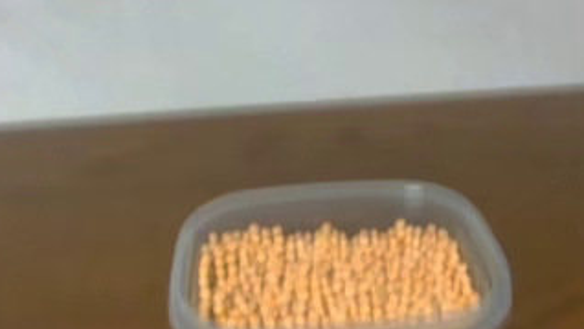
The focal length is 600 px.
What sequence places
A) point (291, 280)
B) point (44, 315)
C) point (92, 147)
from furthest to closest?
point (92, 147), point (44, 315), point (291, 280)

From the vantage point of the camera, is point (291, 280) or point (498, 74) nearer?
point (291, 280)

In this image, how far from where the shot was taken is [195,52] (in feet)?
1.943

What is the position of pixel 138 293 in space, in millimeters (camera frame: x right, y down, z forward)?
(-98, 82, 380)

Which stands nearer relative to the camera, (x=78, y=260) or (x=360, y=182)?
(x=78, y=260)

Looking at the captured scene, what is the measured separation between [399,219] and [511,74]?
1.175ft

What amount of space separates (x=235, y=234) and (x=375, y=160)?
0.218 m

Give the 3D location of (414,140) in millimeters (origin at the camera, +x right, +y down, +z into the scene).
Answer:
(112, -22, 546)

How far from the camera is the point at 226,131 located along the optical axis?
0.582 metres

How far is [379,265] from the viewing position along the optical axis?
31.3 cm

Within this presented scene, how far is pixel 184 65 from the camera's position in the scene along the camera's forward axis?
597 millimetres

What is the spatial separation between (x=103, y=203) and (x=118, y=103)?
0.543 feet

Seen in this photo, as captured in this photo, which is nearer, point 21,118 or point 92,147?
point 92,147

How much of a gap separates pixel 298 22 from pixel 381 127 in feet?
0.425

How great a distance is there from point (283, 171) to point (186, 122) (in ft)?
0.479

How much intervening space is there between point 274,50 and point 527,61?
265 mm

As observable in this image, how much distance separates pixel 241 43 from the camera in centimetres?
59.1

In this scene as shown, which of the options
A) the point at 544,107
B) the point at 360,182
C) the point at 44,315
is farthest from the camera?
the point at 544,107

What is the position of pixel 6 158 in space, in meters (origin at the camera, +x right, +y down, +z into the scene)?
(-0.260, -0.005, 0.551)

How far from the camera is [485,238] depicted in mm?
293

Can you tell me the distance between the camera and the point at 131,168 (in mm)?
526

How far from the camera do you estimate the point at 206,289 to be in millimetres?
289

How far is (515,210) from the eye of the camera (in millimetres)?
442
